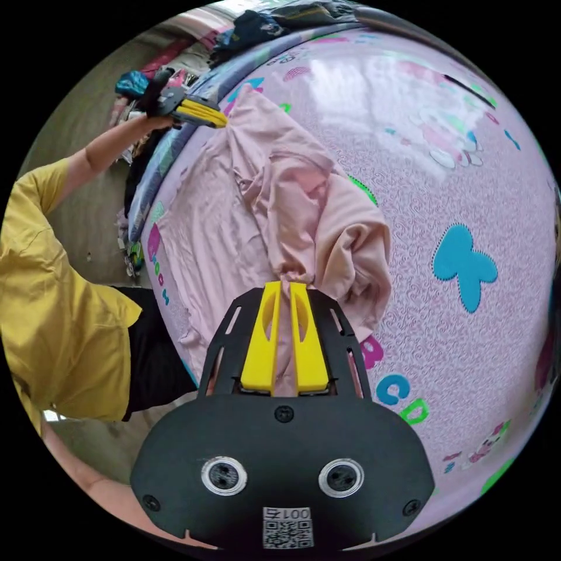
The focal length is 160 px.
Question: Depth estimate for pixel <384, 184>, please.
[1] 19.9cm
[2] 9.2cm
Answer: 1

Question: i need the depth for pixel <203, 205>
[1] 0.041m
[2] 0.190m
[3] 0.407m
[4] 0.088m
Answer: 3

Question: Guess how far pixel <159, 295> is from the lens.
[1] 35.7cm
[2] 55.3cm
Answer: 2

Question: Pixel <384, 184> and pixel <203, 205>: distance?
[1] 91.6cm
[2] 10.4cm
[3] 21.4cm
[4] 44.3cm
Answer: 4

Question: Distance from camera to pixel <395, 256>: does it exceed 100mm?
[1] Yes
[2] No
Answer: 1

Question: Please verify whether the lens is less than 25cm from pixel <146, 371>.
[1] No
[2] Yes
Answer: 1

